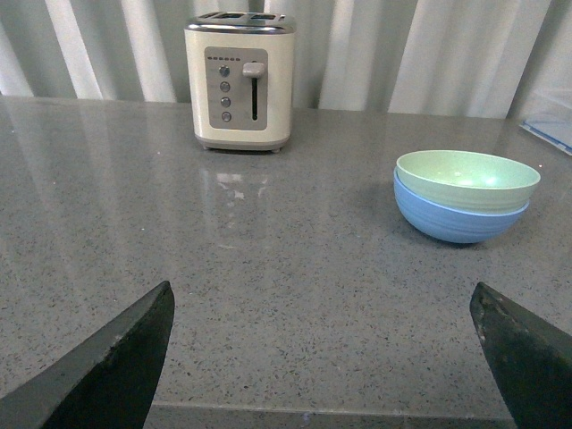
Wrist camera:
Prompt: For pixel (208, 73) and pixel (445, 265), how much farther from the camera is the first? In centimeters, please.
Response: 13.2

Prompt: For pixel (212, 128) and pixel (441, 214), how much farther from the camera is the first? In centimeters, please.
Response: 18.5

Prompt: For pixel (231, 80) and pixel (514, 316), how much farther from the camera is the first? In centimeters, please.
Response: 40.0

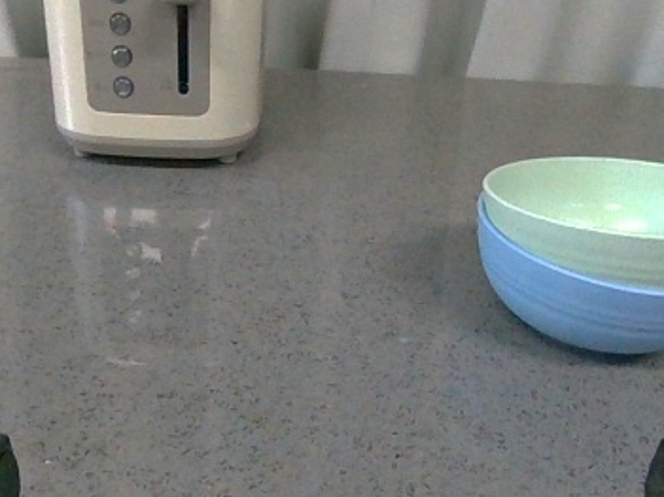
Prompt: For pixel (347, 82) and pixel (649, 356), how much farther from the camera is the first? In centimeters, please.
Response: 39.6

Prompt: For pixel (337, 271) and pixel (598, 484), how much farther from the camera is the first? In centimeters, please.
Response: 13.1

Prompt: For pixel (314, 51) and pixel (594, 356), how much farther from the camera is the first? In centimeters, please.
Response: 43.0

